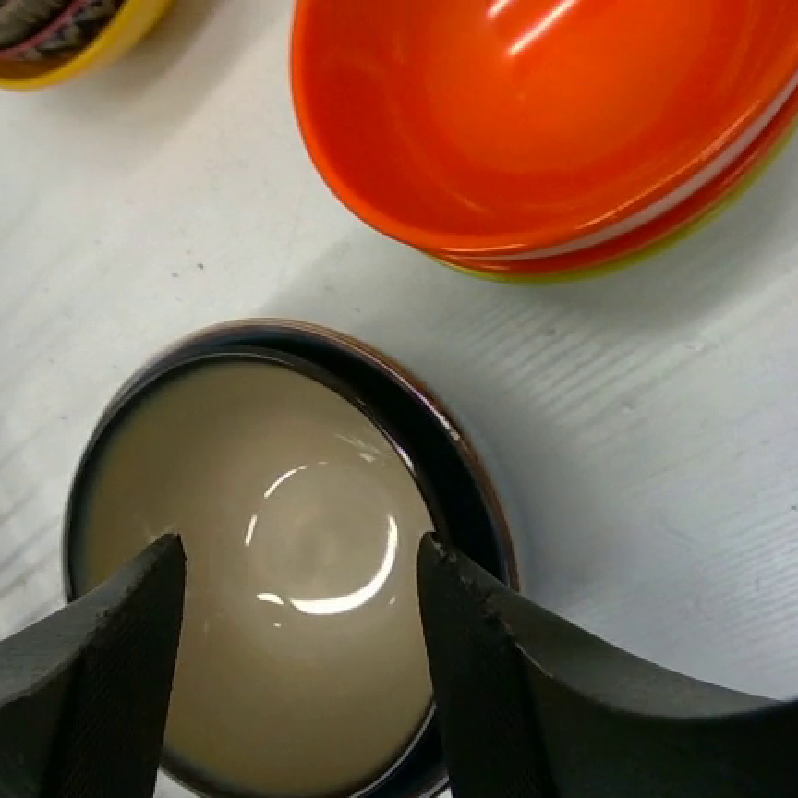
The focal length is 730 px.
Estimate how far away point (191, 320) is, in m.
0.283
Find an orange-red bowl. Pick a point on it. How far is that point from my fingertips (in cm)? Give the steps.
Where the fingertips would meet: at (301, 539), depth: about 14.9 cm
Orange-red bowl: at (553, 108), depth: about 17.1 cm
Ahead = object depth - fingertip depth = 17.1 - 14.9 = 2.2 cm
Right of the fingertips: about 5.9 cm
Down from the fingertips: about -9.9 cm
Distance = sqrt(ahead^2 + right^2 + down^2) = sqrt(2.2^2 + 5.9^2 + (-9.9)^2) = 11.7 cm
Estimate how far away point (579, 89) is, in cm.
16.8
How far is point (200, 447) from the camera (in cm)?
22.6
